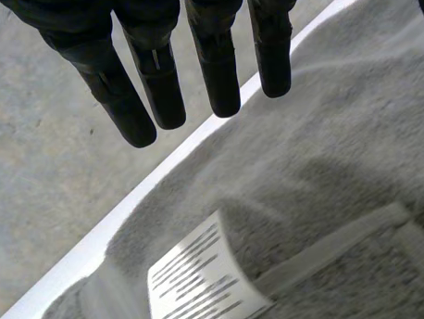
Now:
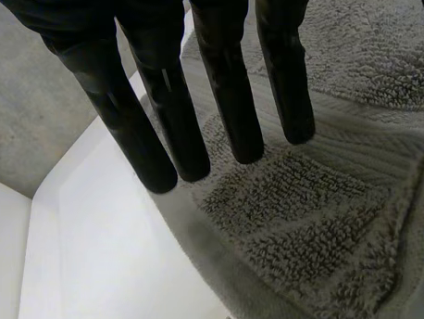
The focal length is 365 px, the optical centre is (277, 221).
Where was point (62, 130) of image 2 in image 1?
[11, 282]
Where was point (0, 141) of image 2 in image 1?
out of view
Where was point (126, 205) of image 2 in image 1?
out of view
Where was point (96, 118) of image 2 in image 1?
[51, 269]
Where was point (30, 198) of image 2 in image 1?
out of view
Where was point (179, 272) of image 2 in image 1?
out of view
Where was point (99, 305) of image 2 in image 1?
out of view
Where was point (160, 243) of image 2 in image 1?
out of view
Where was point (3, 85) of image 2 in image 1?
out of view
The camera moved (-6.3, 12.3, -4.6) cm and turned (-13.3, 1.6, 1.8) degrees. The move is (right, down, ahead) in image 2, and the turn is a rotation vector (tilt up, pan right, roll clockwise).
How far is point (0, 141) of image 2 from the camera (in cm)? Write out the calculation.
Same point in image 1: out of view, so can't triangulate
Depth by eye ≈ 53.4 cm
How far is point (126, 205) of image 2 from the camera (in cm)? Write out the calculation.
Same point in image 1: out of view, so can't triangulate
Depth by eye ≈ 28.4 cm
